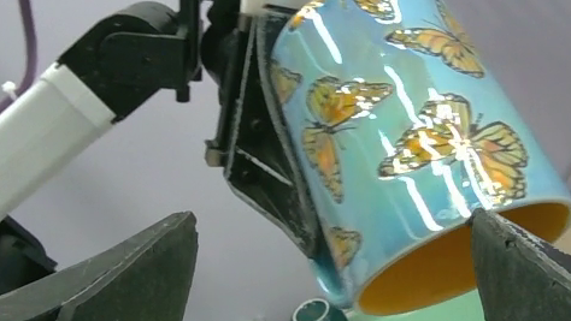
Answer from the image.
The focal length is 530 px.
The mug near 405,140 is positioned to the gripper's right.
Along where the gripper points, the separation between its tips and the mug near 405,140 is 3.6 centimetres.
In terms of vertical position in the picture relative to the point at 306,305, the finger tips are further up.
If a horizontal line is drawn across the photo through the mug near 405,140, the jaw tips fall below it.
